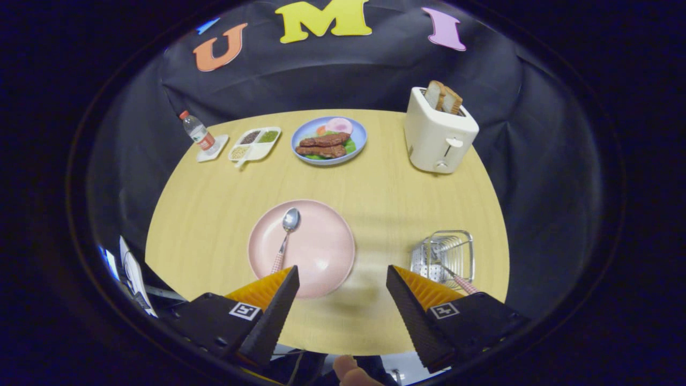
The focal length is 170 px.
Question: What's the straight distance from the white coaster at pixel column 213, row 149 over to the pink plate at pixel column 321, row 257? [inches]
Answer: Approx. 21.3 inches

Question: What's the straight distance from the white divided tray at pixel column 255, row 143 over to the wooden table at pixel column 386, row 198? [inches]
Answer: Approx. 16.3 inches

Question: What's the straight distance from the point at column 408, row 111 over to the point at column 215, row 179? [inches]
Answer: Approx. 23.8 inches

Question: What's the straight distance from the point at column 329, row 256 over to the point at column 424, row 301? [inches]
Answer: Approx. 9.0 inches

Question: What's the straight distance from the point at column 352, row 143 over to the point at column 451, row 106? [inches]
Answer: Approx. 10.9 inches

